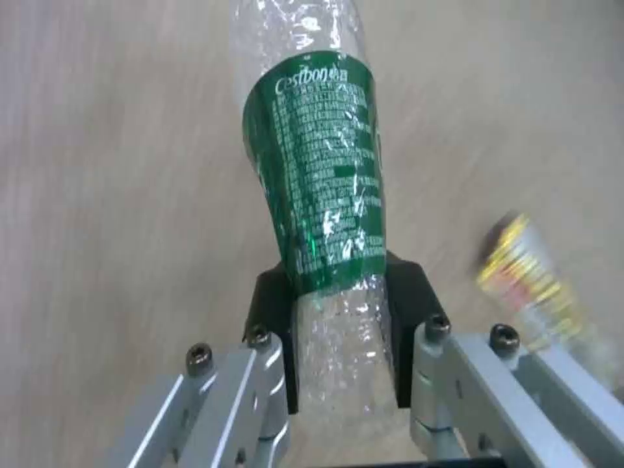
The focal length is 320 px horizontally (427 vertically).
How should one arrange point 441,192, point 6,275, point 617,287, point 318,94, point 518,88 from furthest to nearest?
point 518,88
point 617,287
point 441,192
point 6,275
point 318,94

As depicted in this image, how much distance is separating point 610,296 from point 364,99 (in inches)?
18.56

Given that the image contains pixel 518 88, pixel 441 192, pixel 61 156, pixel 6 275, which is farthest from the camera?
pixel 518 88

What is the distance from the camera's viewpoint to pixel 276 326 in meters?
0.09

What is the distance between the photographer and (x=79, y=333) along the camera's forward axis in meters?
0.15

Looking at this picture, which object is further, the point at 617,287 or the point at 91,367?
the point at 617,287

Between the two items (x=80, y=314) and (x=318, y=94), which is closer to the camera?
(x=318, y=94)

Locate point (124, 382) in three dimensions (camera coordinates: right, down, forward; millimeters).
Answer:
(-91, 55, 155)

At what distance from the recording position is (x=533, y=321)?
0.957 ft

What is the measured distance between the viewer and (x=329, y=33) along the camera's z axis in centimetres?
10.2

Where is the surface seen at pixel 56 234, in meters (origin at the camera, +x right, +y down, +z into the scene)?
(-0.131, 0.001, 0.162)

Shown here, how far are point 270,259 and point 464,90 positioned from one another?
329 millimetres

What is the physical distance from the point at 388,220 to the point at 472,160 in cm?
15.6

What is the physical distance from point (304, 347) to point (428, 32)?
41.4 centimetres

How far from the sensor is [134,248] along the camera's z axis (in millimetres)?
176

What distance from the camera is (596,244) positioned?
1.397 feet

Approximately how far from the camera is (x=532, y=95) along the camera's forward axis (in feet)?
1.62

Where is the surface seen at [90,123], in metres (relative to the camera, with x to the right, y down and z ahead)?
(-0.131, -0.047, 0.187)

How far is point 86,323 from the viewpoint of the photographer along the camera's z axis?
0.15 metres

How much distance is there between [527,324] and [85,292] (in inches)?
13.29

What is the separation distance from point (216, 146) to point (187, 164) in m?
0.02

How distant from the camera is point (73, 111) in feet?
0.61
